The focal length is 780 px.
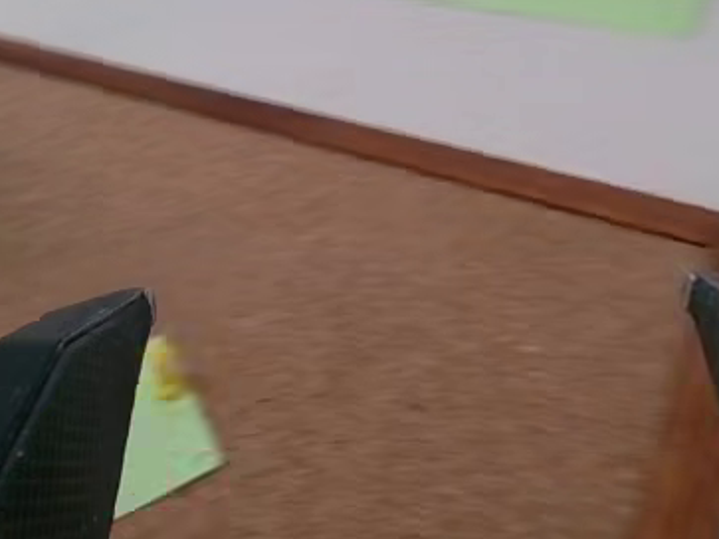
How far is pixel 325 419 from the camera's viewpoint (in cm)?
19.7

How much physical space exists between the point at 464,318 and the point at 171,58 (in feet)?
0.728

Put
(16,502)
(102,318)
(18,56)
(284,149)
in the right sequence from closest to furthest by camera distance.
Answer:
(16,502) → (102,318) → (284,149) → (18,56)

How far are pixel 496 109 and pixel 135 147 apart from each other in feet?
0.481

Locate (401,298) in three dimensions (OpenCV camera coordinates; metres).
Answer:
(0.012, 0.008, 0.228)

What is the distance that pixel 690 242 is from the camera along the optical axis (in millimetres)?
243

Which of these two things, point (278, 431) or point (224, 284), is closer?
point (278, 431)

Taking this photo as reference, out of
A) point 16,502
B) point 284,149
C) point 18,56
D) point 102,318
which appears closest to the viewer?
point 16,502

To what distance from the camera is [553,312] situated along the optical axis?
0.731 ft

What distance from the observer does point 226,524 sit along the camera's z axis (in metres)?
0.177

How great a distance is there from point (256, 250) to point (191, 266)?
0.068 ft

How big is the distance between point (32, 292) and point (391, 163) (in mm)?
126

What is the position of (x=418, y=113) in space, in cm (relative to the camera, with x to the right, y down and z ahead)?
(2.5, -6.4, 32.3)

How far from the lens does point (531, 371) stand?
0.680 feet

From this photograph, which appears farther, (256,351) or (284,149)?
(284,149)

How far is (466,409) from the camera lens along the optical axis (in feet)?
0.653

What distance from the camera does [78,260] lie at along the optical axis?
0.244 m

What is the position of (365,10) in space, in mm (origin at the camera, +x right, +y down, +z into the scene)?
(4, -136, 406)

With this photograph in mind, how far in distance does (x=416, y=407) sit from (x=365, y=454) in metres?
0.019

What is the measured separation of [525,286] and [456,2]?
23.3cm

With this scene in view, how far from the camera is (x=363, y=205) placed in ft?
0.860

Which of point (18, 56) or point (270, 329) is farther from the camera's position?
point (18, 56)

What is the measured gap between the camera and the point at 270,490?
0.601 feet
